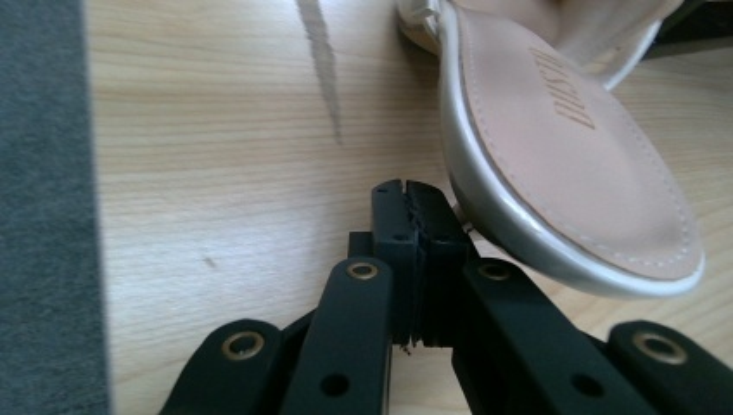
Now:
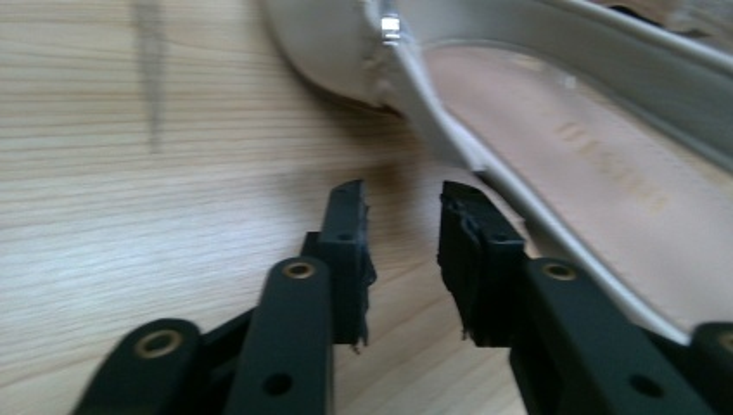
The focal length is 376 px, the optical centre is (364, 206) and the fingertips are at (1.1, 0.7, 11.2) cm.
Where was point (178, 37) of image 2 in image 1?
[342, 47]
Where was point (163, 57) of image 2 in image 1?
[333, 64]
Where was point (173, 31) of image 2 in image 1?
[337, 43]
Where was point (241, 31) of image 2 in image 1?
[387, 42]
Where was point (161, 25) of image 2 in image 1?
[327, 37]
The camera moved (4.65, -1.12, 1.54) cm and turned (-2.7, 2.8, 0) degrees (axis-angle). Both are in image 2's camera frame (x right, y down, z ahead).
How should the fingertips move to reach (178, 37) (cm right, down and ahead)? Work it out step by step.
Match in image 1: (342, 47)
Lens distortion: small
Corrected for the turn = (342, 47) rotated by (2.7, -2.8, 0) degrees = (323, 25)
Disparity in x = 323 - 178 = 145 px
Pixels from centre = 323 - 364 = -41 px
Depth = (focal length · move right - pixels from centre · move ahead) / disparity = (376 · 4.65 - (-41) · 1.54) / 145 = (1748.4 - (-63.14)) / 145 = 1811.54 / 145 = 12.5 cm
Right of the camera = (x - centre x) · depth / focal length = (178 - 364) · 12.5 / 376 = -6.2 cm
Down from the camera = (y - centre y) · depth / focal length = (37 - 206) · 12.5 / 376 = -5.6 cm
From the fingertips = (right, down, depth) - fingertips = (-6.2, -5.6, 12.5) - (1.1, 0.7, 11.2) = (-7.3, -6.3, 1.3) cm
Between the fingers? no
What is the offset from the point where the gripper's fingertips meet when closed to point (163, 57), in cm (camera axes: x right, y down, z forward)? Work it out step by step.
Match in image 1: (333, 64)
Lens distortion: small
Corrected for the turn = (333, 64) rotated by (2.7, -2.8, 0) degrees = (314, 43)
Disparity in x = 314 - 163 = 151 px
Pixels from centre = 314 - 364 = -50 px
Depth = (focal length · move right - pixels from centre · move ahead) / disparity = (376 · 4.65 - (-50) · 1.54) / 151 = (1748.4 - (-77)) / 151 = 1825.4 / 151 = 12.1 cm
Right of the camera = (x - centre x) · depth / focal length = (163 - 364) · 12.1 / 376 = -6.5 cm
Down from the camera = (y - centre y) · depth / focal length = (57 - 206) · 12.1 / 376 = -4.8 cm
From the fingertips = (right, down, depth) - fingertips = (-6.5, -4.8, 12.1) - (1.1, 0.7, 11.2) = (-7.6, -5.5, 0.9) cm
Between the fingers? no
